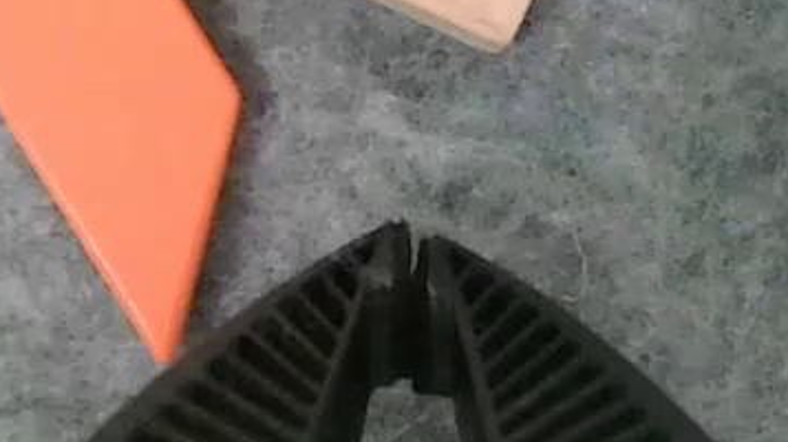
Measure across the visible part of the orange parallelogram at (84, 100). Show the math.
Actual size ~ 2.6 cm
Edge pixels: (18, 143), (199, 28)
Size in pixels = sqrt((199 - 18)**2 + (143 - 28)**2) = 214 px
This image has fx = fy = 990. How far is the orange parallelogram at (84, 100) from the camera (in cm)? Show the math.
Depth = focal length * actual size / size in pixels = 990 * 2.6 / 214 = 12.0 cm
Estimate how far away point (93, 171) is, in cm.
12.3
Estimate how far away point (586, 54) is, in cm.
14.3
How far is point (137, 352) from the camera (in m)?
0.129
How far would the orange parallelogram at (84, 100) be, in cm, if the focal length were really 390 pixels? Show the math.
Depth = focal length * actual size / size in pixels = 390 * 2.6 / 214 = 4.7 cm
